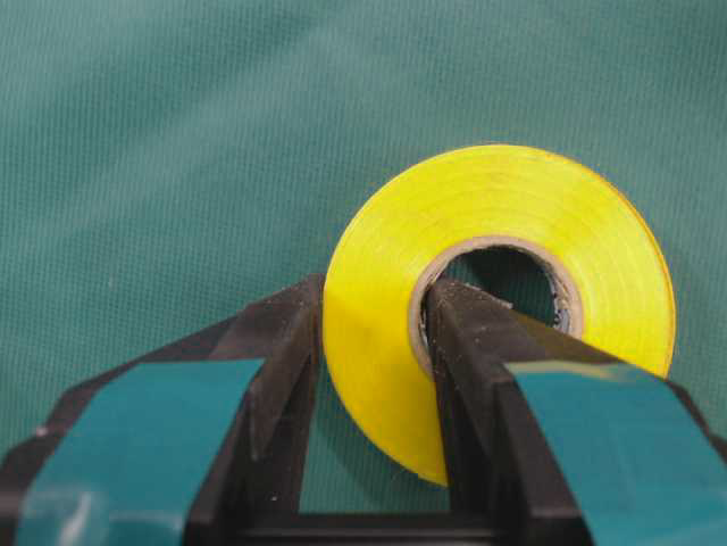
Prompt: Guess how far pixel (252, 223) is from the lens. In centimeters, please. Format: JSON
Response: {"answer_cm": 17}

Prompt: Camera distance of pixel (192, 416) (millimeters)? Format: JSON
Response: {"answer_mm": 86}

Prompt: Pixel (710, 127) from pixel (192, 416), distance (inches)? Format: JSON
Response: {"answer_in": 5}

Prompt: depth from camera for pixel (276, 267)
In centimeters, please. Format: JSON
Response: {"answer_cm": 17}

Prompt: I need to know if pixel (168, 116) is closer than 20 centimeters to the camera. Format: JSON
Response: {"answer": true}

